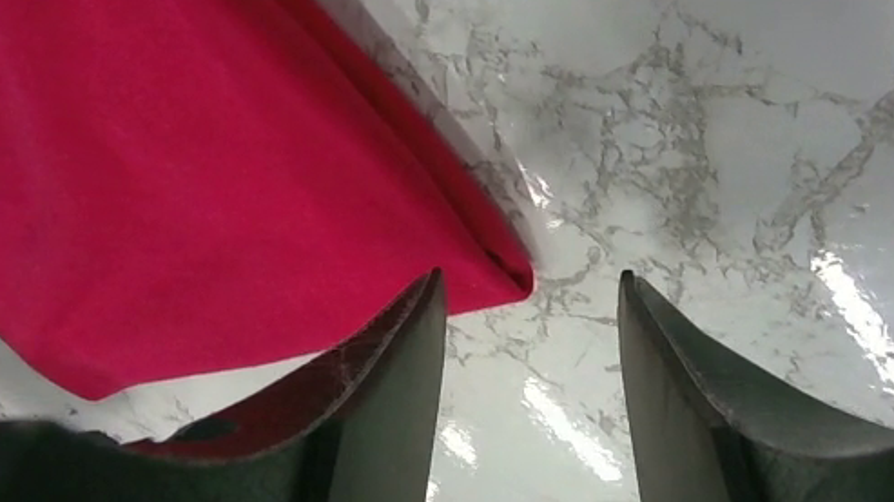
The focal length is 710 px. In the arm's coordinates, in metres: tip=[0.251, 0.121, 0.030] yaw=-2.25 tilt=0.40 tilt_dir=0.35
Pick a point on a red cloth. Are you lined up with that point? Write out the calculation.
Red cloth: at (202, 185)
Spot straight below the gripper: (562, 225)
Offset right in the picture ≈ -0.089 m
Offset up in the picture ≈ 0.001 m
Picture right, in the arm's axes = (cos(yaw), sin(yaw)) = (cos(-2.25), sin(-2.25)) = (-0.628, -0.778)
Picture up, in the arm's axes = (-sin(yaw), cos(yaw)) = (0.778, -0.628)
Move = offset right · picture right + offset up · picture up = -0.089 · (-0.628, -0.778) + 0.001 · (0.778, -0.628) = (0.057, 0.069) m
Target = tip + move = (0.251, 0.121) + (0.057, 0.069) = (0.308, 0.190) m
Length of the move = √(0.057² + 0.069²) = 0.089 m
Lined up (within 0.02 m)? 0.089 ≥ 0.02, so no
